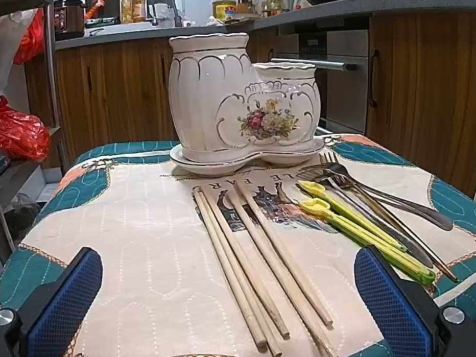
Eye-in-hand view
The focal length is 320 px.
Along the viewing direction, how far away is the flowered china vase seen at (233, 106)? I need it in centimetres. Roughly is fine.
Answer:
That's 31 centimetres.
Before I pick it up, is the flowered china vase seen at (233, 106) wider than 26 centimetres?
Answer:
no
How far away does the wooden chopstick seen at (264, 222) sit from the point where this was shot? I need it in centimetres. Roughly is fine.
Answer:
The camera is 24 centimetres from the wooden chopstick seen at (264, 222).
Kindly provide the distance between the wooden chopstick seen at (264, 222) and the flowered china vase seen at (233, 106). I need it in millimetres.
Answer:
approx 124 millimetres
